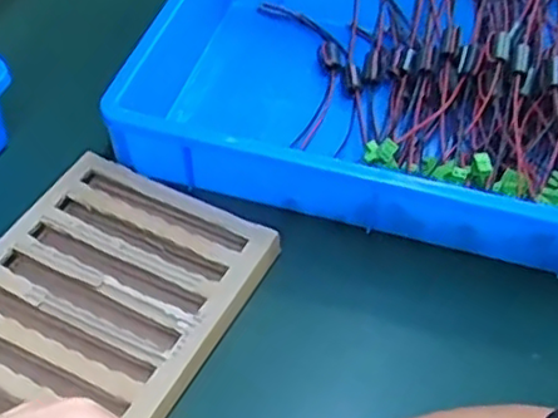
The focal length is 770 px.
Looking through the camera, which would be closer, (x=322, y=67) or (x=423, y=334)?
(x=423, y=334)

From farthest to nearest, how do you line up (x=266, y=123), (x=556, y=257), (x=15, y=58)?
(x=15, y=58), (x=266, y=123), (x=556, y=257)

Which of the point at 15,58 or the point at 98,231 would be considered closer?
the point at 98,231

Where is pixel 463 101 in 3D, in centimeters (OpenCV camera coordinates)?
(15.8, -9.2, 66.5)

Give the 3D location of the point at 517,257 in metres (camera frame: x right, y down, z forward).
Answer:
(0.182, 0.038, 0.582)

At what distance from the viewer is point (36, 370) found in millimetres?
503

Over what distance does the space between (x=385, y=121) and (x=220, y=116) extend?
0.145 metres

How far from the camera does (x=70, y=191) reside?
0.593 m

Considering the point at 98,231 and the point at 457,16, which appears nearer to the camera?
the point at 98,231

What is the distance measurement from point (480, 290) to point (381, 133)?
6.92 inches

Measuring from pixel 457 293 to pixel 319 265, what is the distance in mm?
106

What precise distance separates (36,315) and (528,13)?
491mm

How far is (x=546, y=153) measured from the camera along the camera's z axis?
0.638 metres

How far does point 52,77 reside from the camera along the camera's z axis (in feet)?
2.692

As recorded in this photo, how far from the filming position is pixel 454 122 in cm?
64.7

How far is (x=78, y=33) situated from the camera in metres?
0.837

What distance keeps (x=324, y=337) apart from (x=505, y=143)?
0.751ft

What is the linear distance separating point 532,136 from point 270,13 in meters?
0.285

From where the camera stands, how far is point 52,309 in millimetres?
531

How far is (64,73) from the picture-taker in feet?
2.701

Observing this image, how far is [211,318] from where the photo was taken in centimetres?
53.0

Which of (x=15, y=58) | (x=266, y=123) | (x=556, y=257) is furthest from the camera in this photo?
(x=15, y=58)

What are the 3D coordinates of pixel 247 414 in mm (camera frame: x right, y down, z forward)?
(-21, 138, 505)
